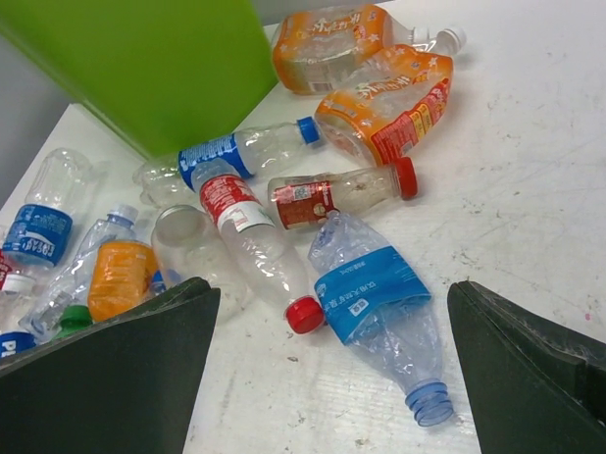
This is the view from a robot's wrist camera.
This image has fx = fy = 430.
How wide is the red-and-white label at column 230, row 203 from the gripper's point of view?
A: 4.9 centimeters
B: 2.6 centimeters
A

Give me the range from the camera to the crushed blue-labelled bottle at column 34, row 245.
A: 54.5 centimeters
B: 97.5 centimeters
A

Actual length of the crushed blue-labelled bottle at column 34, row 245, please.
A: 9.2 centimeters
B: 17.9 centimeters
B

